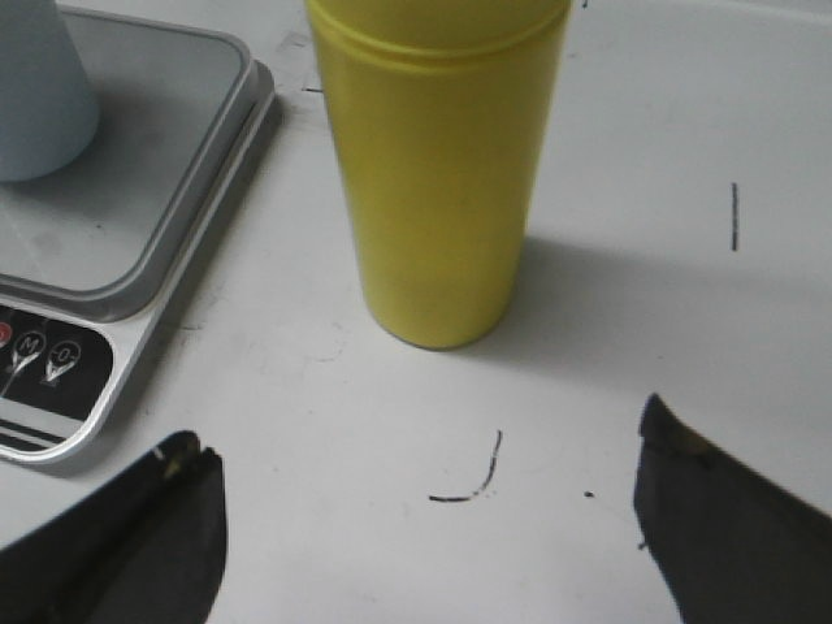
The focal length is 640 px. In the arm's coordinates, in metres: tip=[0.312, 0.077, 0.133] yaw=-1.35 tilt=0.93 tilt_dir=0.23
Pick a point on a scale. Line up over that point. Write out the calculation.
Scale: pixel (99, 234)
Where the gripper would land: (437, 582)
Error right in the image ≈ -0.125 m
Error up in the image ≈ 0.118 m
Image right, in the arm's axes = (cos(yaw), sin(yaw)) = (cos(-1.35), sin(-1.35)) = (0.219, -0.976)
Image up, in the arm's axes = (-sin(yaw), cos(yaw)) = (0.976, 0.219)
Move = error right × image right + error up × image up = -0.125 × (0.219, -0.976) + 0.118 × (0.976, 0.219) = (0.088, 0.148) m
Goal = tip + move = (0.312, 0.077) + (0.088, 0.148) = (0.400, 0.225) m
Distance to move = √(0.088² + 0.148²) = 0.172 m
Lined up to begin with (within 0.02 m)? 0.172 ≥ 0.02, so no
